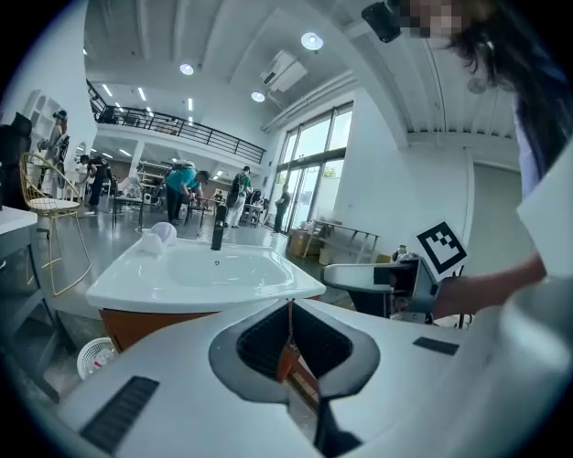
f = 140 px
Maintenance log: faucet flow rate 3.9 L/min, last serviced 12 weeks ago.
The spot at [394, 172] closer than 4 m to the lens? (Y/N)
Y.
Verify: the spot at [210, 139] has smaller depth from the camera than the sink at [203, 269]. (Y/N)
N.
How far into the scene is the spot at [160, 200], counting from the camera? In m, please.
Approx. 3.46 m.
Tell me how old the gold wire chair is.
I can't tell the chair's age from the photo.
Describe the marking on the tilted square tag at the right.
A blocky black-and-white pattern
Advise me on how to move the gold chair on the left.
Grip it firmly by its frame and lift it clear of the floor rather than dragging it.
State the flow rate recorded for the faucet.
The faucet's recorded flow rate is 3.9 L/min.
